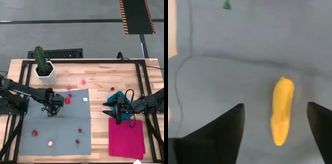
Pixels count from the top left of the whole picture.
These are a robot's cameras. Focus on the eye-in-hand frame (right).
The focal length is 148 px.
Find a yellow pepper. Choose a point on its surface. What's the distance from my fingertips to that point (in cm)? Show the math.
Where the fingertips would meet: pixel (275, 109), depth ≈ 11.0 cm
Yellow pepper: pixel (281, 110), depth ≈ 12.1 cm
Forward = object depth − fingertip depth = 12.1 − 11.0 = 1.1 cm
Right of the fingertips ≈ 0.6 cm
Down from the fingertips ≈ 0.3 cm
Straight-line distance = √(forward² + right² + down²) = √(1.1² + 0.6² + 0.3²) = 1.3 cm
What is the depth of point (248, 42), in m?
0.116
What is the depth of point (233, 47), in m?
0.119
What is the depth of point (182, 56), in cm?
12.9
